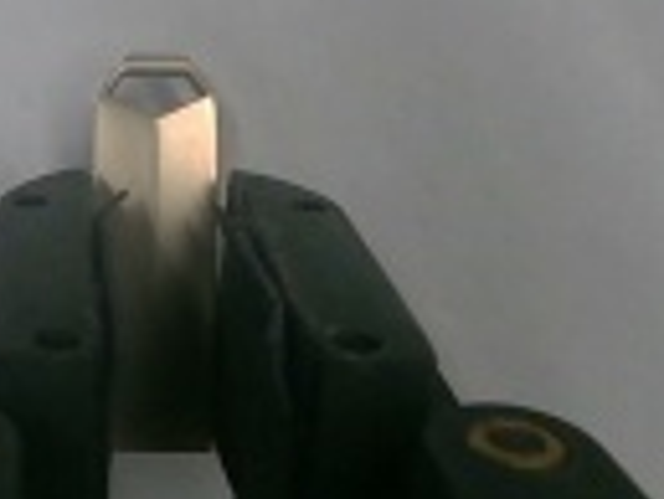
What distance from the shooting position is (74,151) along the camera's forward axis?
0.110 meters

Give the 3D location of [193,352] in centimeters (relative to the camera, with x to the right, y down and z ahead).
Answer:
(-1.2, 0.9, 9.4)

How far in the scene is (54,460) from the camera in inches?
2.91

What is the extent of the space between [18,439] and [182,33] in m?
0.058

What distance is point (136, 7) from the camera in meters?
0.114

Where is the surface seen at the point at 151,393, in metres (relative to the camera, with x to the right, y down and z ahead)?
(-0.015, 0.012, 0.093)

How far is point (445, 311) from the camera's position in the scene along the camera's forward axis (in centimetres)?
12.0

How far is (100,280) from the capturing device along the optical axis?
0.277ft

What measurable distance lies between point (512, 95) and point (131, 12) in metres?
0.040

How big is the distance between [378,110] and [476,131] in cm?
1.0

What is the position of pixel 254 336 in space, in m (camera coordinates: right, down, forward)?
(-0.006, 0.007, 0.085)

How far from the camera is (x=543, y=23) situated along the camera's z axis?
12.4cm

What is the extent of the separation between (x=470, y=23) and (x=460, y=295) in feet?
0.093

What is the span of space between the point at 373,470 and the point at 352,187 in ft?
0.151

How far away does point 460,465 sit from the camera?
73 millimetres

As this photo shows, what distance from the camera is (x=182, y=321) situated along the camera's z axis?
0.306ft

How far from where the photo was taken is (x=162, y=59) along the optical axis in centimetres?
10.4

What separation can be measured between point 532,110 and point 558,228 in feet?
0.041
